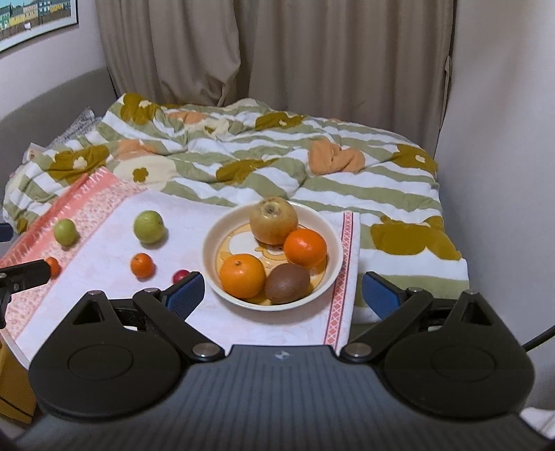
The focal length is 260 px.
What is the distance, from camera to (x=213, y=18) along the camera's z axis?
1.033m

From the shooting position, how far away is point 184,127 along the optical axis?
3.684 feet

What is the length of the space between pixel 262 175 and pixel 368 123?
2.895ft

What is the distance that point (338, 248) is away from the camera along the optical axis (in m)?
0.352

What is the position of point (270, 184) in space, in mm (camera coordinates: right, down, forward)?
(-34, -88, 769)

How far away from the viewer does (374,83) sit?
1187mm

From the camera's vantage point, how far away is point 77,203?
0.476m

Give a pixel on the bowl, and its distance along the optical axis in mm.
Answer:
(333, 257), 353 mm

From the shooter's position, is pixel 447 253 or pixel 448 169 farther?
pixel 448 169

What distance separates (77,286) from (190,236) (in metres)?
0.226

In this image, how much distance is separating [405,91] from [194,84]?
3.912 feet

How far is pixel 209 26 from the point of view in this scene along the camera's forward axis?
3.492 ft

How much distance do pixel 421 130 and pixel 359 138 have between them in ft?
1.565

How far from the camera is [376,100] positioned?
125.1cm

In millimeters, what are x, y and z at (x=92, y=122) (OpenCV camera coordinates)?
(-1158, -558, 1207)

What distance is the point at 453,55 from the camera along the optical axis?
851 mm

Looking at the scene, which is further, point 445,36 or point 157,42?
point 157,42
